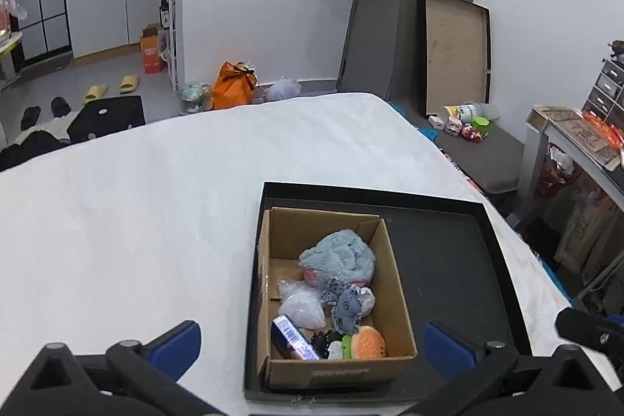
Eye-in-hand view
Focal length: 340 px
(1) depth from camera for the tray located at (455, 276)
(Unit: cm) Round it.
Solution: Around 51 centimeters.
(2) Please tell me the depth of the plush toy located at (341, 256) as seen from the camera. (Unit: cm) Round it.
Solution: 41 centimeters, roughly.
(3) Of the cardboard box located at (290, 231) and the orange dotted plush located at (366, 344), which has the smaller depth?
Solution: The orange dotted plush is nearer.
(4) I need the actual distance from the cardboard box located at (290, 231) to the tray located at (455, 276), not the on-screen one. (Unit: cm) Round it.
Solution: approx 28 centimeters
